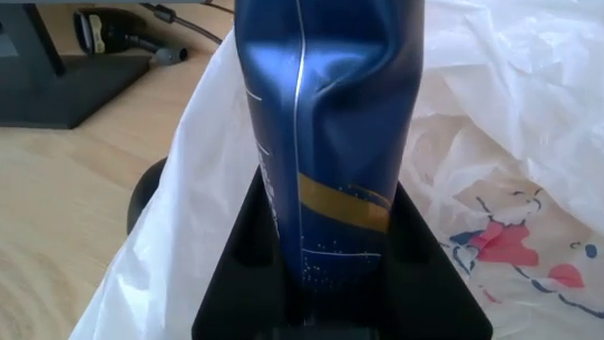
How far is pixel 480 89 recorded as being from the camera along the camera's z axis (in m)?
0.205

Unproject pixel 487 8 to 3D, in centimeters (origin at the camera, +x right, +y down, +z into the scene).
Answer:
(9.0, -7.8, 18.1)

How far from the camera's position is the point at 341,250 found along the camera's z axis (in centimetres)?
7.2

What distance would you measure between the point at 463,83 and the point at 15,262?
285 millimetres

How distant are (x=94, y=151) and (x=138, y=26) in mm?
270

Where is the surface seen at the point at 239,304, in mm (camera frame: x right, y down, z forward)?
(-12, 25, 70)

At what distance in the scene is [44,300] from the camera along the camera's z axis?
199 mm

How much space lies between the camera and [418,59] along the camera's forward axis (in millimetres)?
56

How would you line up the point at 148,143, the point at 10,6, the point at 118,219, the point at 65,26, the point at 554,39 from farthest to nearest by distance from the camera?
the point at 65,26
the point at 10,6
the point at 148,143
the point at 118,219
the point at 554,39

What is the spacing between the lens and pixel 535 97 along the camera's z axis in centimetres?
19.4

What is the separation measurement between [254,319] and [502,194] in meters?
0.217

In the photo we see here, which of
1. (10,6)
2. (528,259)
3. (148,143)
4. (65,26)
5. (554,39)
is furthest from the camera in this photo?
(65,26)

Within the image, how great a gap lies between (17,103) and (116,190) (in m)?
0.213

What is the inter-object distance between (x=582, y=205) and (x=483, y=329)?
18.5 centimetres

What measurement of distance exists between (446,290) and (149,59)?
1.549 feet

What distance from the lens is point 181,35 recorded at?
500 mm

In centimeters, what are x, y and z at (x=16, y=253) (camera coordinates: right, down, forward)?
(-17.9, 5.2, 22.7)

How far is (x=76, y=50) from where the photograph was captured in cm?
50.9

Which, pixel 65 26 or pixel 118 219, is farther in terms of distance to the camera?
pixel 65 26

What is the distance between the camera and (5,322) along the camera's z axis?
18.9 centimetres

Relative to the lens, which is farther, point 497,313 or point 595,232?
point 595,232

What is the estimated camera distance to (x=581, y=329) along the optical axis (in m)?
0.174

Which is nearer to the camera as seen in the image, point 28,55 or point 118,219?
point 118,219
